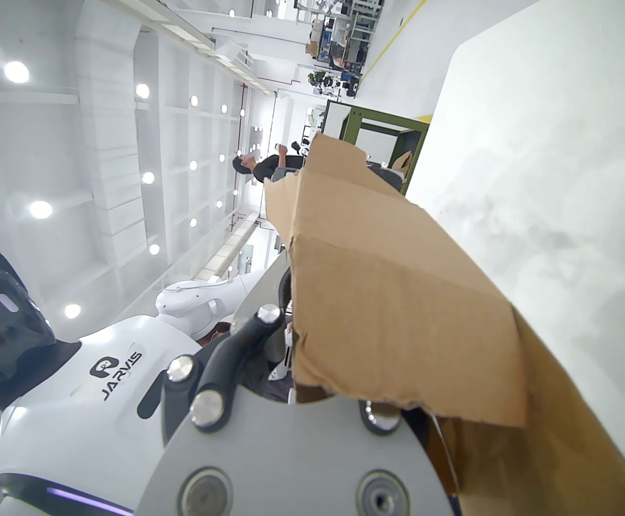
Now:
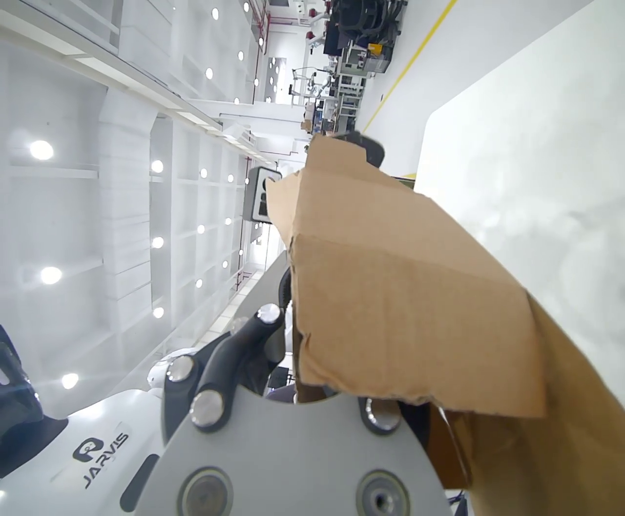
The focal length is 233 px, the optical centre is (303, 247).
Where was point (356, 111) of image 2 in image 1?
[370, 35]
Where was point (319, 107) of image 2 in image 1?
[328, 27]
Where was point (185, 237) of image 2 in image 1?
[177, 173]
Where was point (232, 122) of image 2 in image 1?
[226, 39]
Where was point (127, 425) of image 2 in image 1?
[140, 345]
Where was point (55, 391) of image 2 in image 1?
[59, 319]
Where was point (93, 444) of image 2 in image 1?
[108, 362]
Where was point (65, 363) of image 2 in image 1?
[66, 295]
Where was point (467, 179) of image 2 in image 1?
[489, 124]
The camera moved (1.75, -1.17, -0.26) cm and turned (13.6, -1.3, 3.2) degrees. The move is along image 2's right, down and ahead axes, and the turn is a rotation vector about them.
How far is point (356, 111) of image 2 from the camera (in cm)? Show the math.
Match in image 1: (370, 35)
Lens distortion: too large to triangulate
Estimated depth ≈ 508.3 cm
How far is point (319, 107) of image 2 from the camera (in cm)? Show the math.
Match in image 1: (328, 27)
Lens distortion: too large to triangulate
Estimated depth ≈ 548.8 cm
